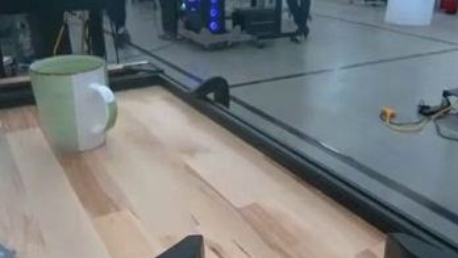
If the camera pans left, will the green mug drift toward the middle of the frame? Yes
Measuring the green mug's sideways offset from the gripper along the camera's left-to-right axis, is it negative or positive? Negative
